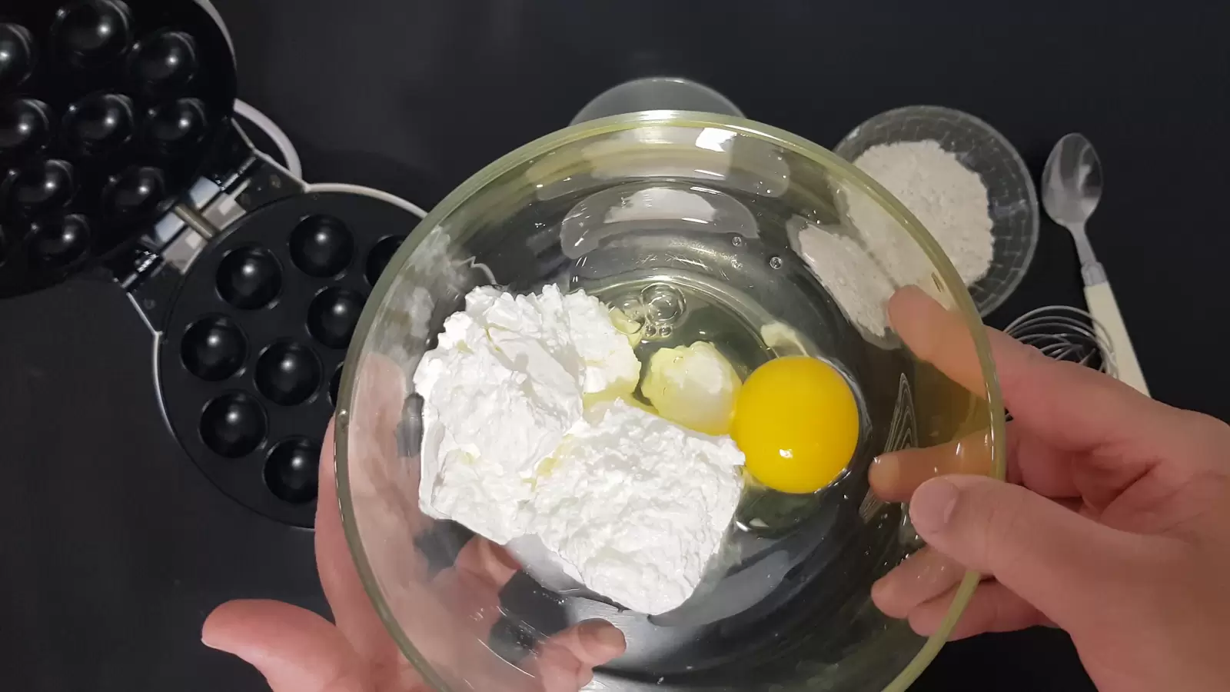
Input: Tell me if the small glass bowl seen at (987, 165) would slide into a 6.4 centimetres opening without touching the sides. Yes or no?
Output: No.
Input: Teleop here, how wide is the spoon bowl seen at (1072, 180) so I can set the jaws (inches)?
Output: Looks like 1.4 inches.
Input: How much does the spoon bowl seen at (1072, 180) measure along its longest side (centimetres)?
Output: It's about 5.7 centimetres long.
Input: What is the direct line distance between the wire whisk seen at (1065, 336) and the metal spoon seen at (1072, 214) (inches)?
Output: Straight line: 2.9 inches.
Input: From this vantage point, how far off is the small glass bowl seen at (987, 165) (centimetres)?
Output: Roughly 62.4 centimetres.
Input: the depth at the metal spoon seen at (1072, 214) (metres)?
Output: I'd estimate 0.599 metres.
